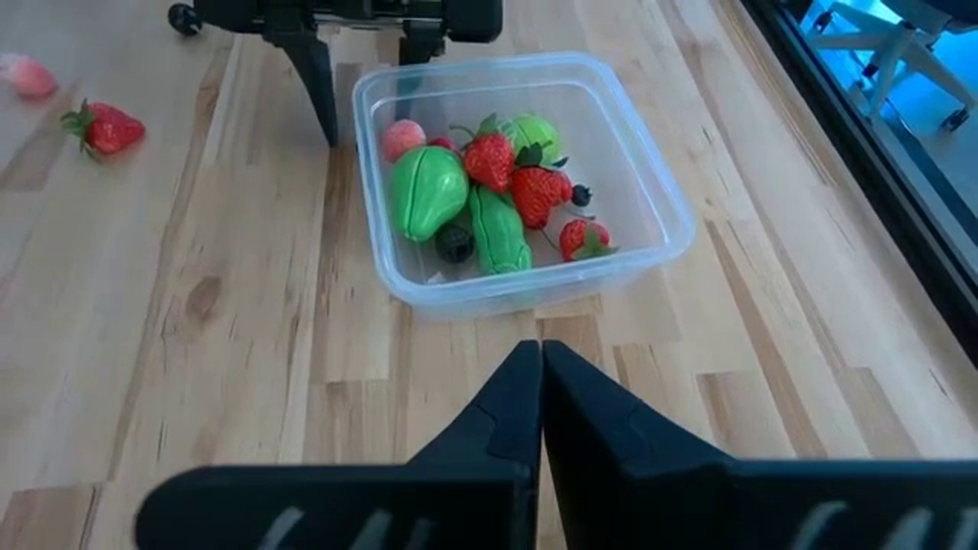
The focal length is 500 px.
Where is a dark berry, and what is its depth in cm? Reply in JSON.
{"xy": [453, 237], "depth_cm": 31.6}
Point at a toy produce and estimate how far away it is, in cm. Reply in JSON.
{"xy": [430, 182], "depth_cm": 30.2}
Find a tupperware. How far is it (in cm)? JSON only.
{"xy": [561, 86], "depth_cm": 34.8}
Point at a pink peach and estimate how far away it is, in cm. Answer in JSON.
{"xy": [402, 138], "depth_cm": 32.1}
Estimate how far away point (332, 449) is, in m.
0.259
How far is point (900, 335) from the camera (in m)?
0.326
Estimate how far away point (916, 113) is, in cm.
204.5
